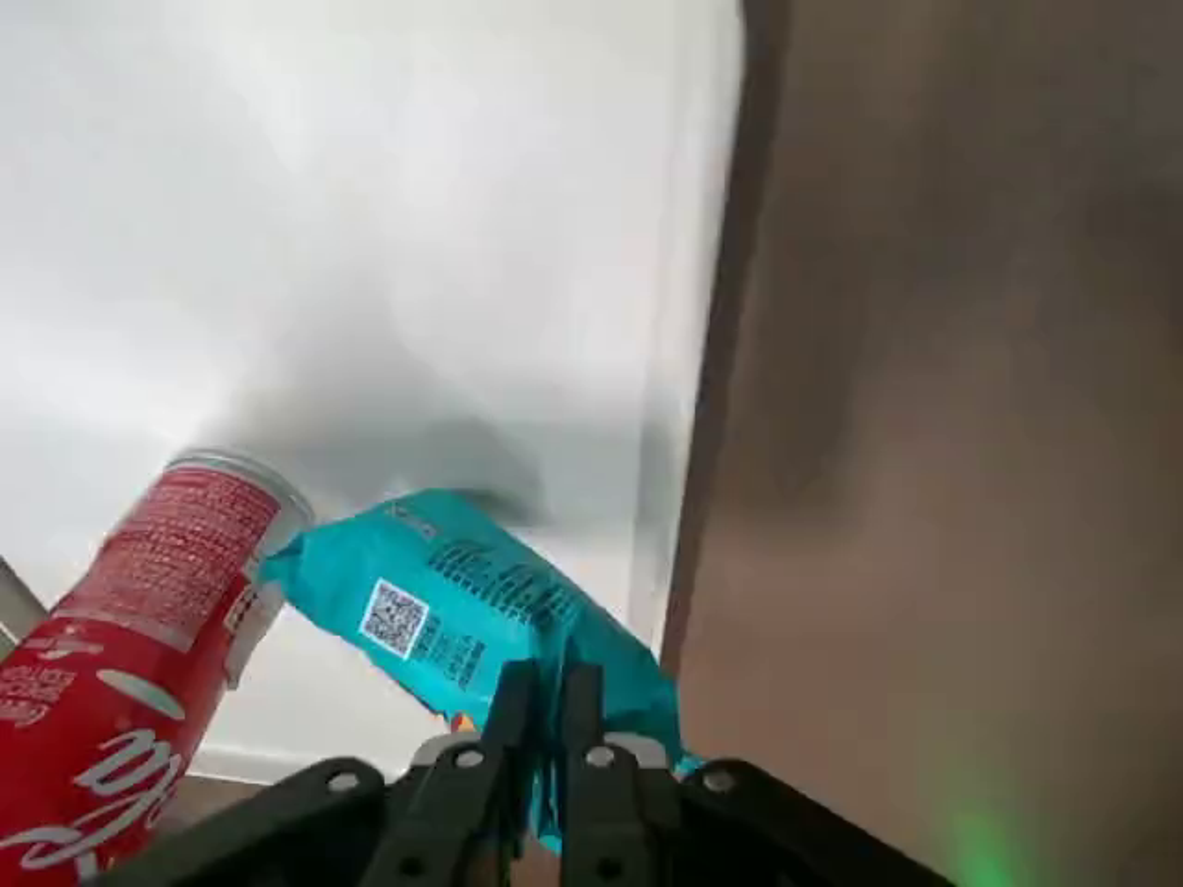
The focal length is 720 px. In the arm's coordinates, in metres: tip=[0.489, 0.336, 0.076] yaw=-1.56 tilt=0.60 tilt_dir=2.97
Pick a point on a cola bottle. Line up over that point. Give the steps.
Cola bottle: at (128, 631)
Going straight down, the gripper lands at: (595, 466)
Error right in the picture ≈ -0.110 m
Error up in the picture ≈ -0.007 m
Picture right, in the arm's axes = (cos(yaw), sin(yaw)) = (cos(-1.56), sin(-1.56)) = (0.011, -1.000)
Picture up, in the arm's axes = (-sin(yaw), cos(yaw)) = (1.000, 0.011)
Move = error right * picture right + error up * picture up = -0.110 * (0.011, -1.000) + (-0.007) * (1.000, 0.011) = (-0.008, 0.110) m
Goal = tip + move = (0.489, 0.336) + (-0.008, 0.110) = (0.481, 0.446) m
Length of the move = sqrt((-0.008)^2 + 0.110^2) = 0.110 m
Lined up to begin with (within 0.02 m)? 0.110 >= 0.02, so no
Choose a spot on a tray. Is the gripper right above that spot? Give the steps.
Tray: at (372, 202)
Going straight down, the gripper lands at: (595, 466)
Error right in the picture ≈ -0.051 m
Error up in the picture ≈ 0.080 m
Picture right, in the arm's axes = (cos(yaw), sin(yaw)) = (cos(-1.56), sin(-1.56)) = (0.011, -1.000)
Picture up, in the arm's axes = (-sin(yaw), cos(yaw)) = (1.000, 0.011)
Move = error right * picture right + error up * picture up = -0.051 * (0.011, -1.000) + 0.080 * (1.000, 0.011) = (0.079, 0.052) m
Goal = tip + move = (0.489, 0.336) + (0.079, 0.052) = (0.568, 0.388) m
Length of the move = sqrt(0.079^2 + 0.052^2) = 0.095 m
Lined up (within 0.02 m)? 0.095 >= 0.02, so no
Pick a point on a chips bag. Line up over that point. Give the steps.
Chips bag: at (472, 599)
Going straight down, the gripper lands at: (595, 466)
Error right in the picture ≈ -0.021 m
Error up in the picture ≈ 0.014 m (measured parallel to the ground, though from here the point appears below the landing spot)
Picture right, in the arm's axes = (cos(yaw), sin(yaw)) = (cos(-1.56), sin(-1.56)) = (0.011, -1.000)
Picture up, in the arm's axes = (-sin(yaw), cos(yaw)) = (1.000, 0.011)
Move = error right * picture right + error up * picture up = -0.021 * (0.011, -1.000) + 0.014 * (1.000, 0.011) = (0.014, 0.021) m
Goal = tip + move = (0.489, 0.336) + (0.014, 0.021) = (0.503, 0.357) m
Length of the move = sqrt(0.014^2 + 0.021^2) = 0.025 m
Lined up to begin with (within 0.02 m)? 0.025 >= 0.02, so no
